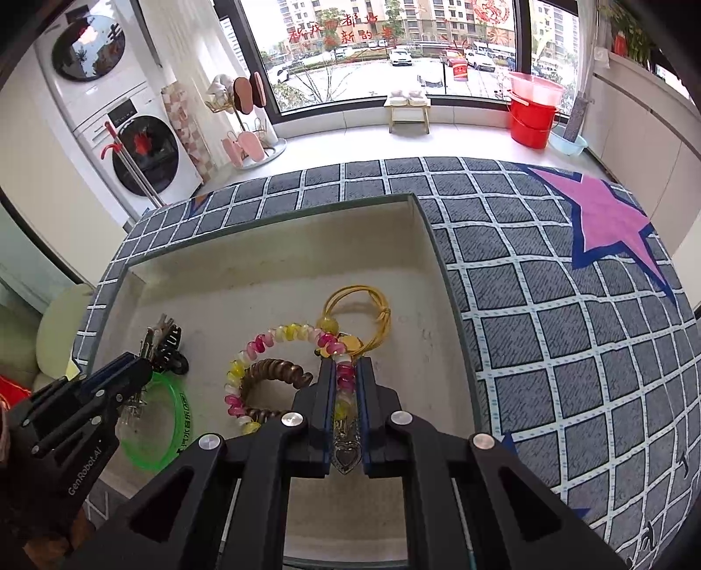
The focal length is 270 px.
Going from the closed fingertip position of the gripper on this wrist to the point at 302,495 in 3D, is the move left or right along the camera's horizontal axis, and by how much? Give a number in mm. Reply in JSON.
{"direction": "left", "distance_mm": 23}

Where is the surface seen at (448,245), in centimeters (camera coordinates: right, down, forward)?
(7.8, -4.0, 18.6)

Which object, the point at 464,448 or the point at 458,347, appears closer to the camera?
the point at 464,448

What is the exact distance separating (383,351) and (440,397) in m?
0.042

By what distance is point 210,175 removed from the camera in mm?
1566

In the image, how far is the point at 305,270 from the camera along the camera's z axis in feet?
0.640

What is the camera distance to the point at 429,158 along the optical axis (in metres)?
0.251

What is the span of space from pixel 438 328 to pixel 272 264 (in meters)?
0.129

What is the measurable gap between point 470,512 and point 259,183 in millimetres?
328

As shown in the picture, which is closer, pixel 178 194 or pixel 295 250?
pixel 295 250

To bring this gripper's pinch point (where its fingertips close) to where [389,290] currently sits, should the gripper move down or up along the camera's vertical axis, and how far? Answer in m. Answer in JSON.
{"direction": "up", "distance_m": 0.042}

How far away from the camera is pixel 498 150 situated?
116.5 centimetres

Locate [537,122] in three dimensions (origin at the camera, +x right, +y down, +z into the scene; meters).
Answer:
(1.118, -1.015, 0.989)

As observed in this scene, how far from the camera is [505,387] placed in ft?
0.415

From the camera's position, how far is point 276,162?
1472mm

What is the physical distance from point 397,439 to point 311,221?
15.6cm

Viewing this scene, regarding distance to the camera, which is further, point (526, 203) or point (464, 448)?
point (526, 203)

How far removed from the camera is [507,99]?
116.5cm

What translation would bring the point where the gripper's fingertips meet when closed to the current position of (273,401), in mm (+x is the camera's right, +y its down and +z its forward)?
(-41, 23, 16)

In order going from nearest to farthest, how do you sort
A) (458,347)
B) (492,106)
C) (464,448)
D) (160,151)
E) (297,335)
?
(464,448) → (458,347) → (297,335) → (160,151) → (492,106)

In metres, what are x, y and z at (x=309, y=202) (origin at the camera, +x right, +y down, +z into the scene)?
(-0.033, -0.093, 0.245)

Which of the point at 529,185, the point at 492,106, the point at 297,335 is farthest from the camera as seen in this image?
the point at 492,106

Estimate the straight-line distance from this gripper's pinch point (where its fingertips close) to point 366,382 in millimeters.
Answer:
34

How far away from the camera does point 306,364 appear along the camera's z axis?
0.156 metres

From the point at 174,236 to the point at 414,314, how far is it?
0.943ft

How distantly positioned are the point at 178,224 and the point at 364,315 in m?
0.277

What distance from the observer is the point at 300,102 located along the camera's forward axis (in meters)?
1.497
